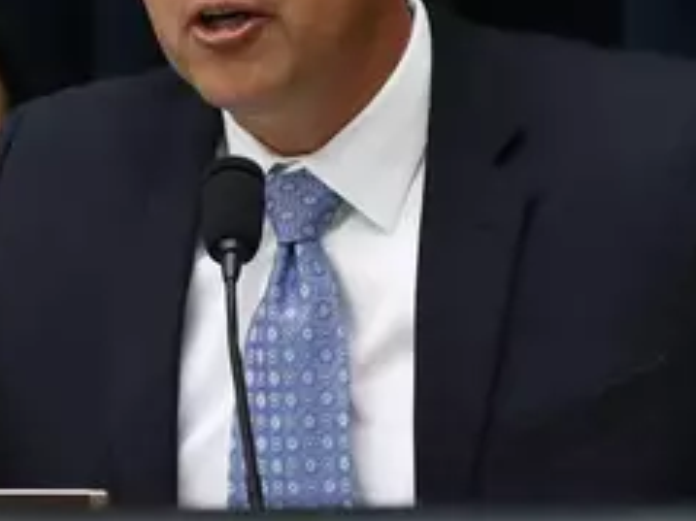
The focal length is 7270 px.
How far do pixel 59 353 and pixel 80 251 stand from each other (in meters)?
0.11

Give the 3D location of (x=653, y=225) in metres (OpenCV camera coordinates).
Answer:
(0.22, -0.03, 5.23)

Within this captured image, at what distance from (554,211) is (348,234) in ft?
0.49

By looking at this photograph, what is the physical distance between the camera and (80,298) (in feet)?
17.6

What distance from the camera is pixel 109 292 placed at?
17.4 ft

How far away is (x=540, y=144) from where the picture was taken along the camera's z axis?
533 centimetres

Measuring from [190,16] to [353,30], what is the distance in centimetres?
19

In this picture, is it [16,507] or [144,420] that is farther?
[144,420]

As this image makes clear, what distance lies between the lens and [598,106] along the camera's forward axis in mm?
5367

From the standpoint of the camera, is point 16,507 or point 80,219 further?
point 80,219

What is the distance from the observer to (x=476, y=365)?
511cm

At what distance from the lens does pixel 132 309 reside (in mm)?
5268

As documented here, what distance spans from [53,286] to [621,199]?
0.45 m

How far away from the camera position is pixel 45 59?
7.49 metres

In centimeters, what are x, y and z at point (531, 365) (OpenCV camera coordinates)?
(13, 7, 515)

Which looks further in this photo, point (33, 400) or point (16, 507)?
point (33, 400)

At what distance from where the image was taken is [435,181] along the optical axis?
5.25 m

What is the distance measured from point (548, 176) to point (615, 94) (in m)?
0.12

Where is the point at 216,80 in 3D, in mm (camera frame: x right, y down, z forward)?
(-92, -127, 5111)

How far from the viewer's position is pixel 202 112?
5.50m

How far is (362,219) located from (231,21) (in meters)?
0.19
